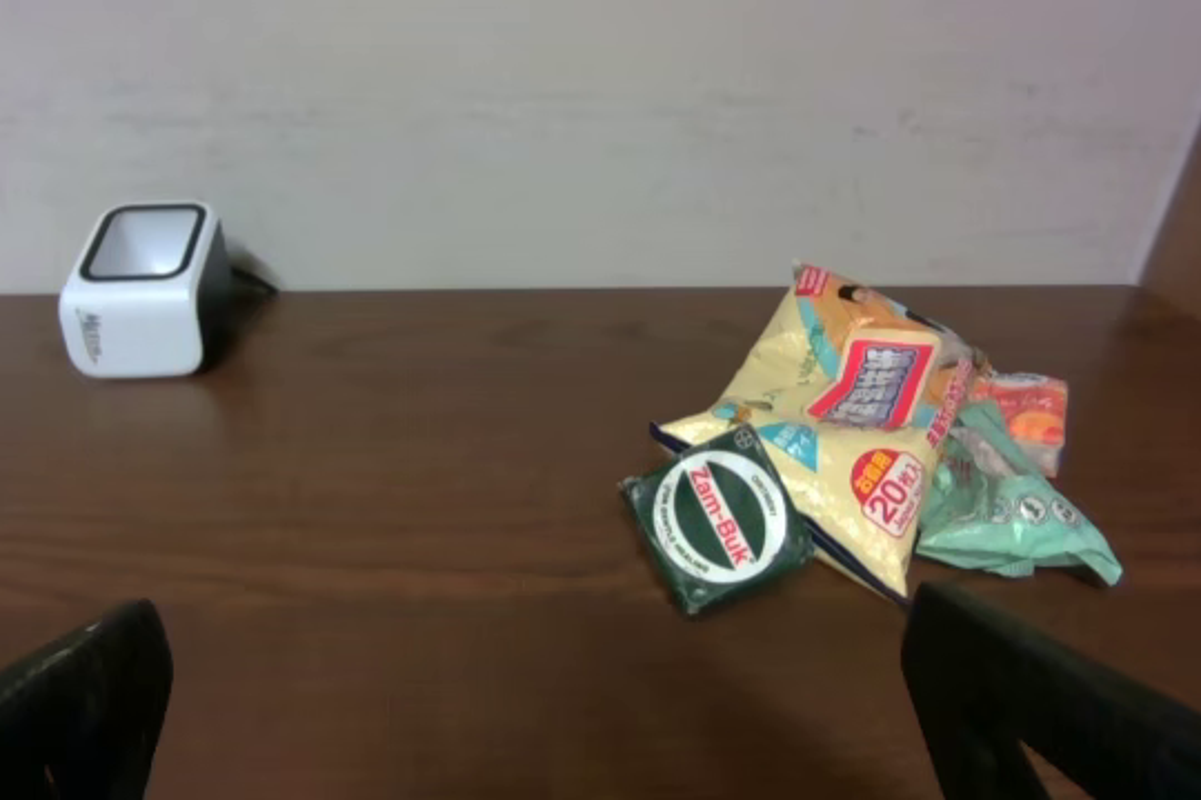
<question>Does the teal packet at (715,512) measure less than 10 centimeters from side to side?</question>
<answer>Yes</answer>
